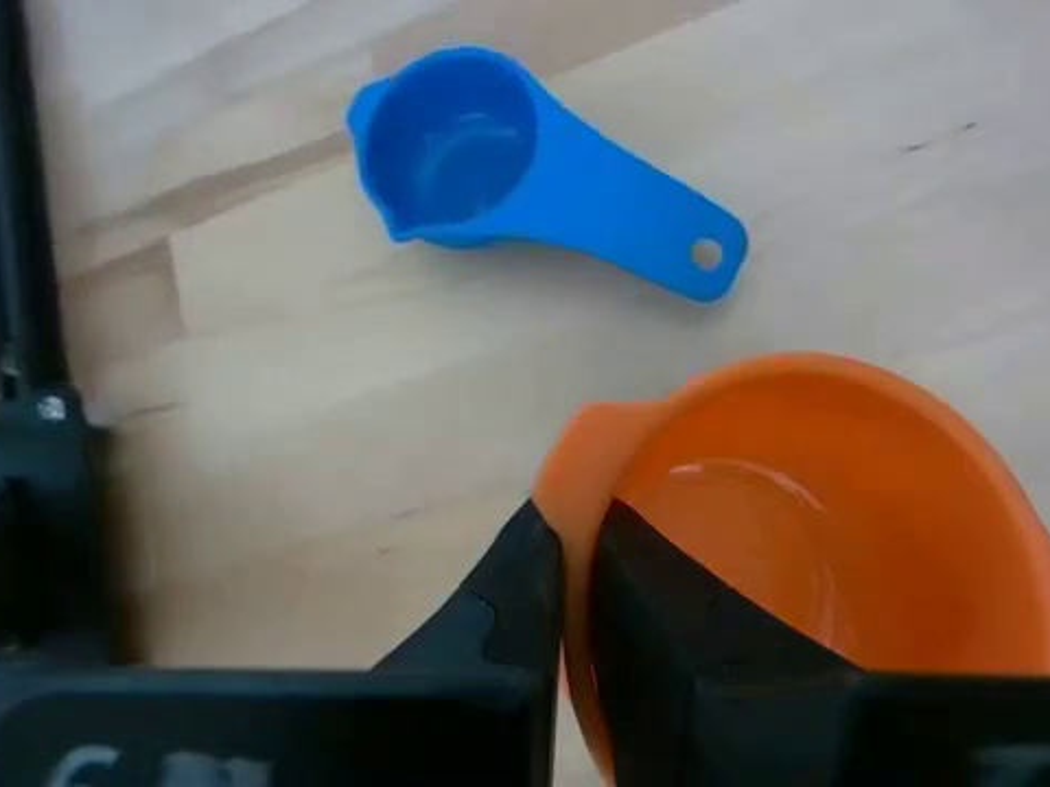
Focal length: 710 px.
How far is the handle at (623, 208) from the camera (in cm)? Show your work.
Physical size ≈ 7.0 cm
Endpoints: (530, 169), (742, 258)
Size in the image = √((742 − 530)² + (258 − 169)²) = 230 px
Distance from the camera = focal length × physical size ÷ size in the image = 710 × 7.0 ÷ 230 = 21.6 cm
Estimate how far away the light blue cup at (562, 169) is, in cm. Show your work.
Physical size ≈ 12.0 cm
Endpoints: (350, 127), (704, 197)
Size in the image = √((704 − 350)² + (197 − 127)²) = 361 px
Distance from the camera = focal length × physical size ÷ size in the image = 710 × 12.0 ÷ 361 = 23.6 cm
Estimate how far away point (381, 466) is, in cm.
25.6
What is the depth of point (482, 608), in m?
0.069
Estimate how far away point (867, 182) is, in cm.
22.7
